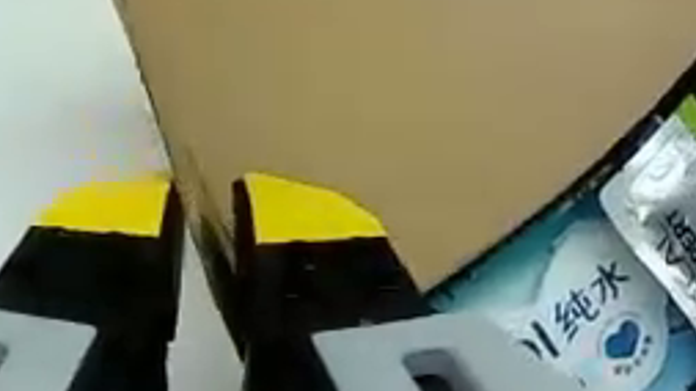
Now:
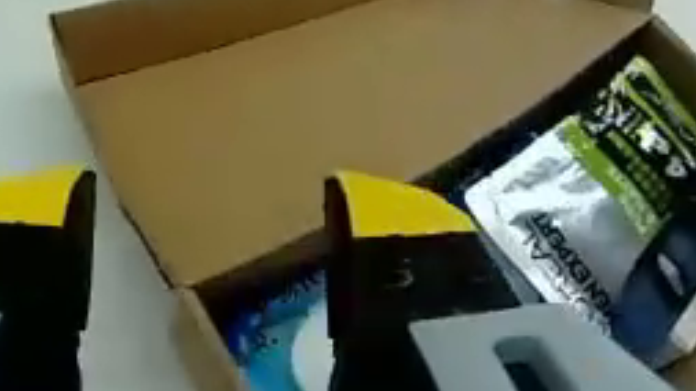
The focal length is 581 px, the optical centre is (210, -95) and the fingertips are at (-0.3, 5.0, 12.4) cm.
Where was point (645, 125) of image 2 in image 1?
out of view
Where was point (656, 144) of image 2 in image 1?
out of view
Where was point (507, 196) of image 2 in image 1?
[640, 193]
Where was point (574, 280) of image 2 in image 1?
out of view
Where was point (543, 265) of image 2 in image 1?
[677, 270]
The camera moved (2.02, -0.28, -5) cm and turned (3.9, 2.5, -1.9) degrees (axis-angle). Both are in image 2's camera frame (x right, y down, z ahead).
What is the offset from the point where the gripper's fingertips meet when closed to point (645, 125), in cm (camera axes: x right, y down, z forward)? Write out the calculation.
In image 1: out of view, so can't triangulate
Depth ≈ 21.6 cm
Right of the camera ≈ 21.9 cm
Down from the camera ≈ 11.0 cm
From the fingertips = (right, down, depth) - fingertips = (21.9, 11.0, 21.6) - (-0.3, 5.0, 12.4) = (22.2, 6.0, 9.2) cm
If I closed now, would that point be between the fingertips? no
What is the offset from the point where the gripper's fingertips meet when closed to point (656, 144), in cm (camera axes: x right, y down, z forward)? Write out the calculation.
In image 1: out of view, so can't triangulate
Depth ≈ 20.7 cm
Right of the camera ≈ 22.2 cm
Down from the camera ≈ 11.9 cm
From the fingertips = (right, down, depth) - fingertips = (22.2, 11.9, 20.7) - (-0.3, 5.0, 12.4) = (22.5, 6.9, 8.3) cm
If I closed now, would that point be between the fingertips? no
